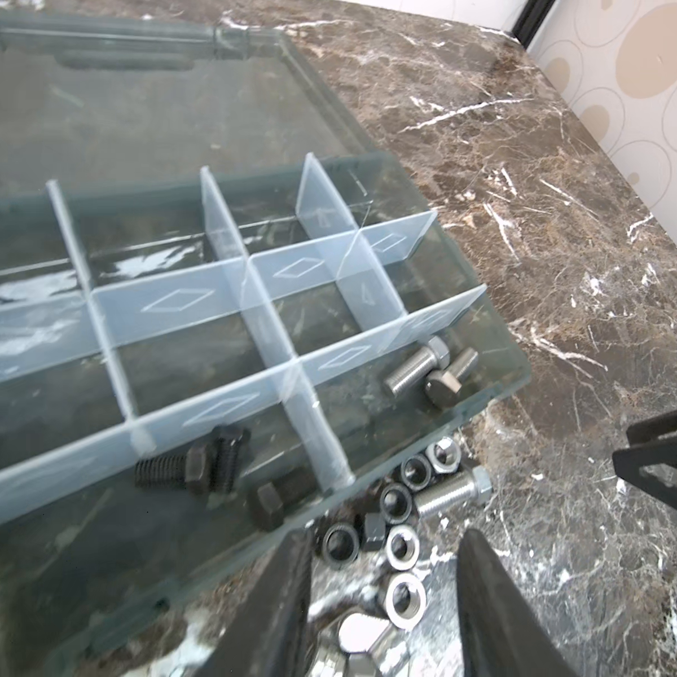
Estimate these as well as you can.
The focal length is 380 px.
Input: Straight-line distance from the fingertips of the gripper to the grey organizer box at pixel (73, 322): greater than 85 mm? Answer in JSON.
Output: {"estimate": true}
Input: To reach the grey organizer box at pixel (73, 322), does the silver screw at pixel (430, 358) need to go left or right, judging by the image? Answer in JSON.
Output: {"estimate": "left"}
Input: Is it true that advancing the gripper 80 mm would make its fingertips undershoot the silver screw? Answer in JSON.
Output: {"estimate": true}
